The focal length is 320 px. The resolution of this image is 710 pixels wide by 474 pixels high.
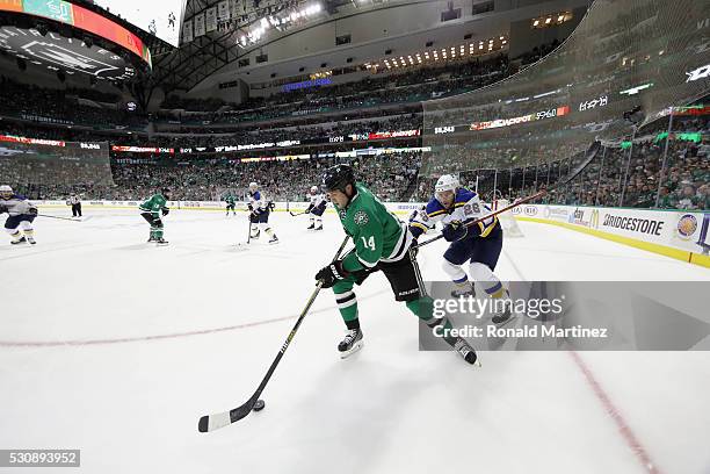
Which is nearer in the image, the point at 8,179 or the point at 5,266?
the point at 5,266

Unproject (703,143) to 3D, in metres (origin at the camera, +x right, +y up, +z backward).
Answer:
(7.58, 2.03, -6.92)

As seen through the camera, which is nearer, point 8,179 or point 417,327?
point 417,327

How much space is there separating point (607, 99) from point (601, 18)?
1.67m

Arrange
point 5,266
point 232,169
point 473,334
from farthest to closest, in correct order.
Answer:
point 232,169, point 5,266, point 473,334

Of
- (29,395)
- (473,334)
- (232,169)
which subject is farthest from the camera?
(232,169)

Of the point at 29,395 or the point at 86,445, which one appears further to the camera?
the point at 29,395

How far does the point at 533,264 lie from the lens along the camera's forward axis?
17.0 feet

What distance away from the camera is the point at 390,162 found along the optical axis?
2580 centimetres

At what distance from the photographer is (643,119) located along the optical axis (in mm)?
5906

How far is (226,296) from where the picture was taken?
3734 mm

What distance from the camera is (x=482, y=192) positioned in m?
14.7

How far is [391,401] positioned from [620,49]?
767 centimetres

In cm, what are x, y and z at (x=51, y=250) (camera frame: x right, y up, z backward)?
(-624, -27, -655)

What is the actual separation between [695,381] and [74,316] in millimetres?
5025

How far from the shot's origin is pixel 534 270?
4793mm

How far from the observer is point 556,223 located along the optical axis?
411 inches

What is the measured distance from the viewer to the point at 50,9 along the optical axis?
1460cm

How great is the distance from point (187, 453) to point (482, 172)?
15029 mm

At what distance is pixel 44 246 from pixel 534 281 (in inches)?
375

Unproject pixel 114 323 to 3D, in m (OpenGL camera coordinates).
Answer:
(-2.25, -0.81, -2.97)

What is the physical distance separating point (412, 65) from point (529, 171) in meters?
21.2

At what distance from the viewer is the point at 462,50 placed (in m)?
26.1
